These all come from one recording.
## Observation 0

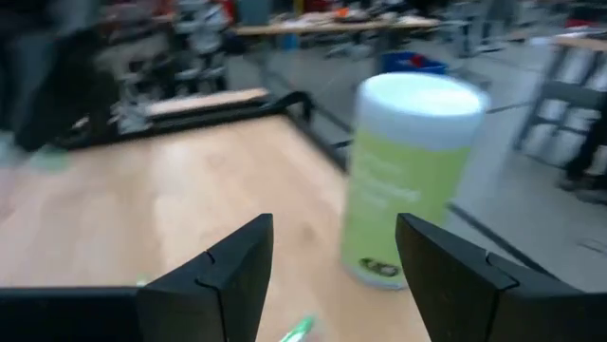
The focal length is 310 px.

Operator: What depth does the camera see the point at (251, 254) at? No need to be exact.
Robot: 0.08 metres
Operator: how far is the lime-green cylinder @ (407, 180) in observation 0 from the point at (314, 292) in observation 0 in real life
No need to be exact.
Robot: 0.17 metres
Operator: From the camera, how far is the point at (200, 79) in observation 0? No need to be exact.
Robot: 2.12 metres
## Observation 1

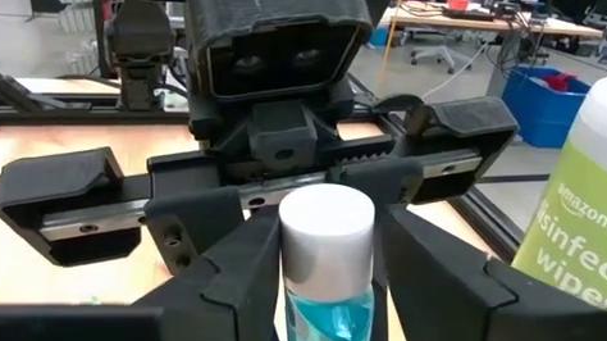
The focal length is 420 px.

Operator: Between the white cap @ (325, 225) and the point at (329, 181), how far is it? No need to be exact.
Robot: 0.05 metres
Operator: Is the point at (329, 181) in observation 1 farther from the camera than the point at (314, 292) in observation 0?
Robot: No
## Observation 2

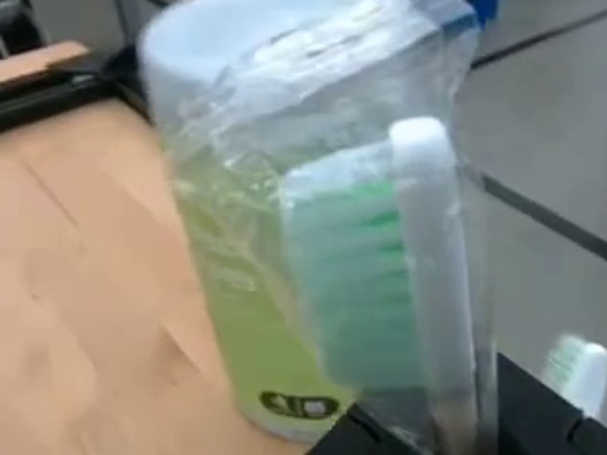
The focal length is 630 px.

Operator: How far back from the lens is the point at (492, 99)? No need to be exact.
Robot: 2.35 metres
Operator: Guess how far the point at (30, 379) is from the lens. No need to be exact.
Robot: 0.39 metres
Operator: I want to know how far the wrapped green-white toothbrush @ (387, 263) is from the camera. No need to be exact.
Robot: 0.07 metres
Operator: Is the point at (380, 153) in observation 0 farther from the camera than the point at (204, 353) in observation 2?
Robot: No
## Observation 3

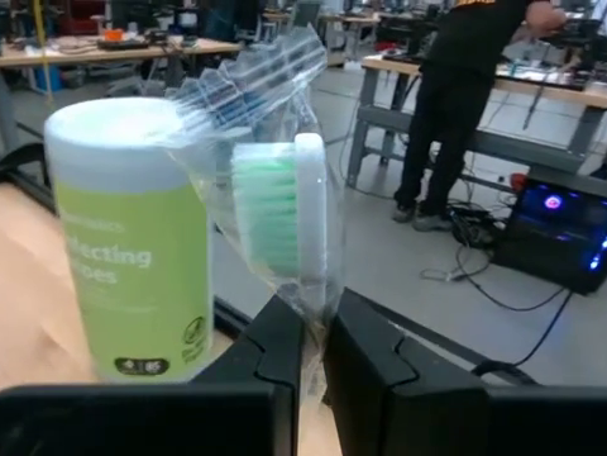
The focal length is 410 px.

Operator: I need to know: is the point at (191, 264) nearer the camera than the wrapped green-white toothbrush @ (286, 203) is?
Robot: No
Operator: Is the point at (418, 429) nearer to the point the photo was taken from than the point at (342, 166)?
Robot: Yes
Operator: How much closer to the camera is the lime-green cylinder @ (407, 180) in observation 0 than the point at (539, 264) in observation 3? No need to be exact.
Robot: 1.82 metres
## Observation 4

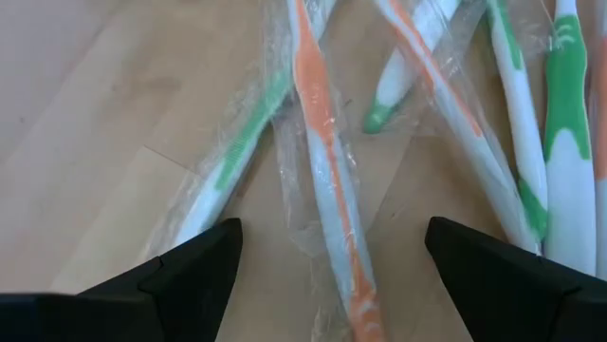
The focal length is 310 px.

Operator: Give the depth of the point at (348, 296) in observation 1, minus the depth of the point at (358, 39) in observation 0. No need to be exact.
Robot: -4.38 metres
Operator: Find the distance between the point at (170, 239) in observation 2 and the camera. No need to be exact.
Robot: 0.49 metres
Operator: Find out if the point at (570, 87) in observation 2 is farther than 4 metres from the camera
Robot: No
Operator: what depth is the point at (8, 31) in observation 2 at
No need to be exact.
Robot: 2.10 metres
